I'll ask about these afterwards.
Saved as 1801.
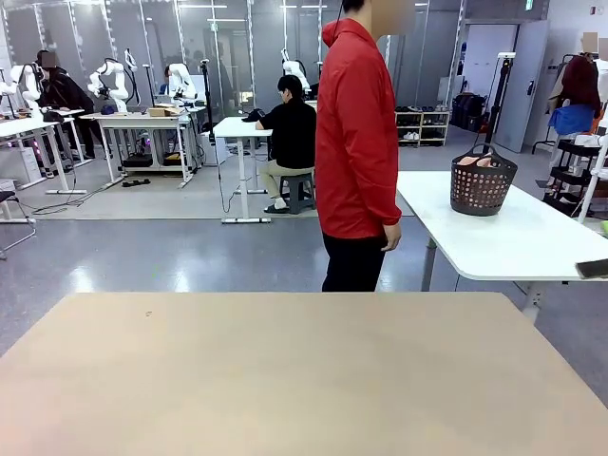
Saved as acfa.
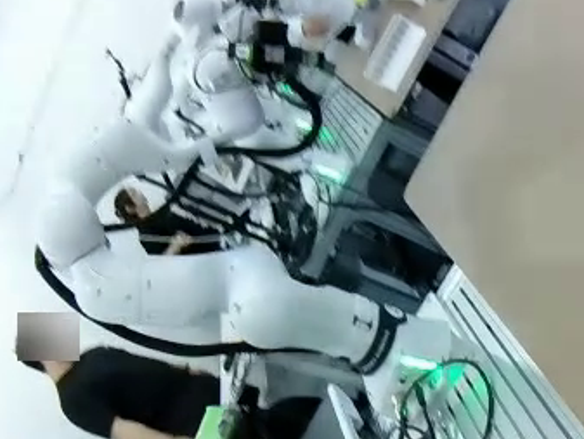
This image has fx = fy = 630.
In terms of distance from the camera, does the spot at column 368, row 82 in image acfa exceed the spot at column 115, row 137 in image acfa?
yes
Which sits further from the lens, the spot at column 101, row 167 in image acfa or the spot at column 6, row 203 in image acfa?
That's the spot at column 6, row 203 in image acfa.
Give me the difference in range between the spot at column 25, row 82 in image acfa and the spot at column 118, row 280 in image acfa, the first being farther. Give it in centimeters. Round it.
By about 336 cm.
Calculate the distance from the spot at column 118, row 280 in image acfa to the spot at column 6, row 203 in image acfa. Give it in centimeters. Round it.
About 432 cm.
